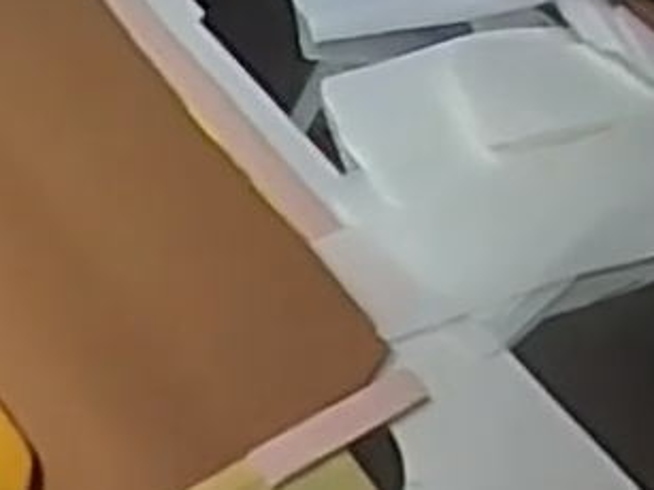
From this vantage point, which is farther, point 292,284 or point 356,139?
point 356,139

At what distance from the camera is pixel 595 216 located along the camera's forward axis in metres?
0.385

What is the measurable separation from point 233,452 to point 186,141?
0.097 meters

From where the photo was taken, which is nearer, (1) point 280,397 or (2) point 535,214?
(1) point 280,397

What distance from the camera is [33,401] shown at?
0.328 m

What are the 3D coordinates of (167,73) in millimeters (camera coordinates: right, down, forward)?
(-45, -49, 410)

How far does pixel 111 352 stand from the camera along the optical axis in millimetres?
337

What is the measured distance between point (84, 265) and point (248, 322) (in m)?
0.043

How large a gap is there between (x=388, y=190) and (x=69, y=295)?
0.094m

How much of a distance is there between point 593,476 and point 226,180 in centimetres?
12.0

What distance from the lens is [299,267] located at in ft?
1.203

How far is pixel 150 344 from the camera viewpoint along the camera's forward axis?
1.112 ft

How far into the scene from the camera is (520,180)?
15.30 inches

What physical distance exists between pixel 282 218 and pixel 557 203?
0.072 metres

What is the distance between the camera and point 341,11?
43.0 centimetres

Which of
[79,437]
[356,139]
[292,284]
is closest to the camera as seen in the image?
[79,437]

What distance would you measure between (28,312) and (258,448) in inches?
2.53

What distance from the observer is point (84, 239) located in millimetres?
355

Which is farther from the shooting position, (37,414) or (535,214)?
(535,214)

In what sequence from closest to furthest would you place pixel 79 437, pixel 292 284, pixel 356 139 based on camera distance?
pixel 79 437
pixel 292 284
pixel 356 139

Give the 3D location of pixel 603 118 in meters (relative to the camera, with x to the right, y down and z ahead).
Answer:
(0.074, -0.034, 0.393)

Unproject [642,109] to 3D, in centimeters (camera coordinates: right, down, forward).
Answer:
(8.4, -3.6, 39.7)

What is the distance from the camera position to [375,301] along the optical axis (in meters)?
0.370
